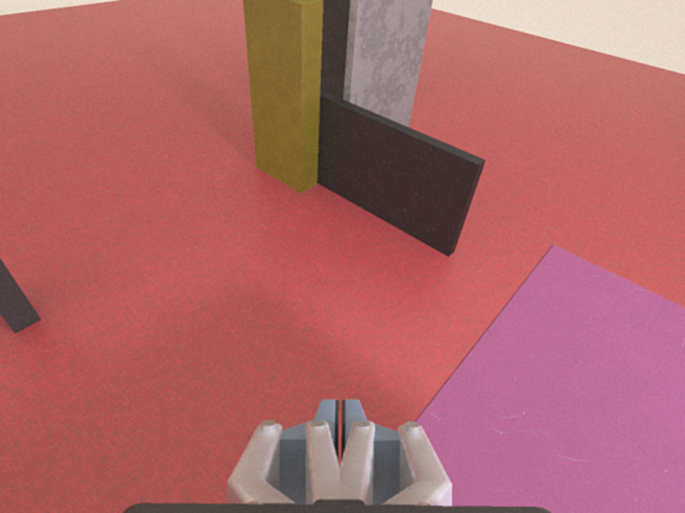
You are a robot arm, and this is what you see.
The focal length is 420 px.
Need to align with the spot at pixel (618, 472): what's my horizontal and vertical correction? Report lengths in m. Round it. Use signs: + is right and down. 0.25, 0.14
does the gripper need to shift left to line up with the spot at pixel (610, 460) nope
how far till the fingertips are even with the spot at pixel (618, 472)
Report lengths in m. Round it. 0.22
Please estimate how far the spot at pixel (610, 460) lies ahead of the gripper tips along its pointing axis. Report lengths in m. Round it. 0.23
